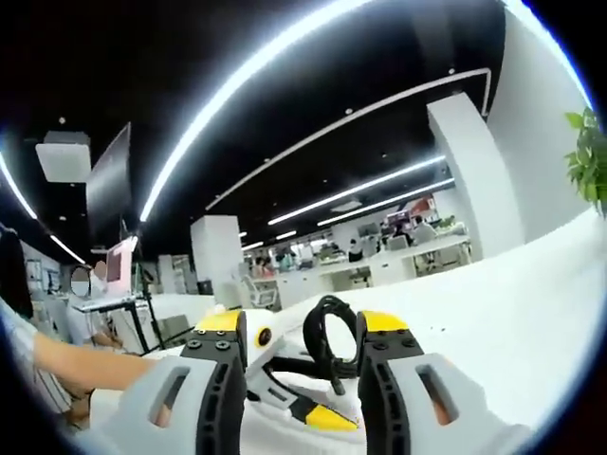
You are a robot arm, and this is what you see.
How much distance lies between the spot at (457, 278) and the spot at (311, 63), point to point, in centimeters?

230.4 cm or so.

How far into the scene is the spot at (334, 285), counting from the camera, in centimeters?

Looks like 284.8 cm.

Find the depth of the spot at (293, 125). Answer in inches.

Estimated at 104.9 in.

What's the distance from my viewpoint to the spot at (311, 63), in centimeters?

Its depth is about 164.5 cm.

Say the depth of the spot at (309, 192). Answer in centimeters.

About 487.5 cm from the camera.

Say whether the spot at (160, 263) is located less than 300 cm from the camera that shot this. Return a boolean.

false

